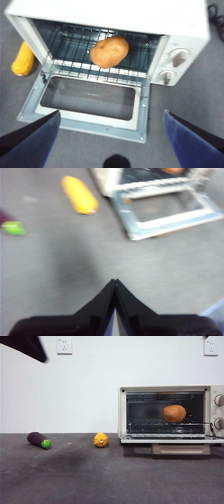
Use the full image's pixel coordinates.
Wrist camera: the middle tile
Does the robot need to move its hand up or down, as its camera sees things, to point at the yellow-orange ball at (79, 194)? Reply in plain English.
Up in the wrist-cam view.
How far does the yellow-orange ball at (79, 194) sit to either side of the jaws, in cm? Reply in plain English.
It's 9.2 cm left.
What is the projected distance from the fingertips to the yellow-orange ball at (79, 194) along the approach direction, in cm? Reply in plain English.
Around 33.4 cm forward.
